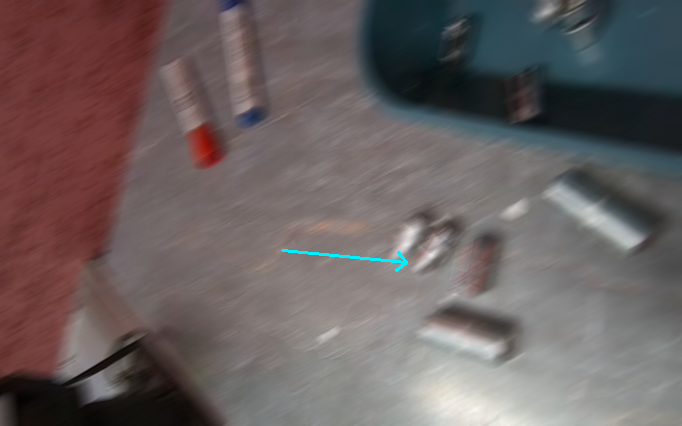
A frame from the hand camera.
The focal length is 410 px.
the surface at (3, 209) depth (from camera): 58 cm
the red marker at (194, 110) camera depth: 46 cm
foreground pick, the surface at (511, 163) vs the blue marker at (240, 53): the surface at (511, 163)
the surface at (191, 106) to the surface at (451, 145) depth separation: 21 cm
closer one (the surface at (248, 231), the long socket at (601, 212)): the long socket at (601, 212)
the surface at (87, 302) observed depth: 62 cm
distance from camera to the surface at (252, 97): 39 cm
